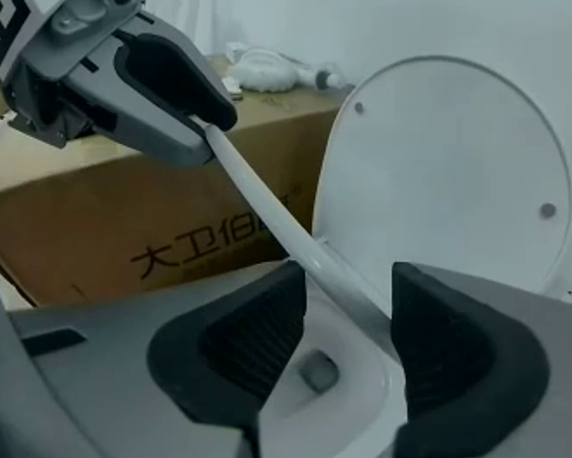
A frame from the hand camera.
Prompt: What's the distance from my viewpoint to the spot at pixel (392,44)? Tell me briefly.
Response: 0.437 metres or so.

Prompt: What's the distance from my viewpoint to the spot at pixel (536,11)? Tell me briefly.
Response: 0.186 metres or so.

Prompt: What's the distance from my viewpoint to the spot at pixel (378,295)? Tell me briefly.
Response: 0.448 metres or so.

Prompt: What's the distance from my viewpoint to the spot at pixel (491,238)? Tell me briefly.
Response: 0.247 metres or so.

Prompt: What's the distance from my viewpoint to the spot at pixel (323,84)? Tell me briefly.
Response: 0.547 metres or so.

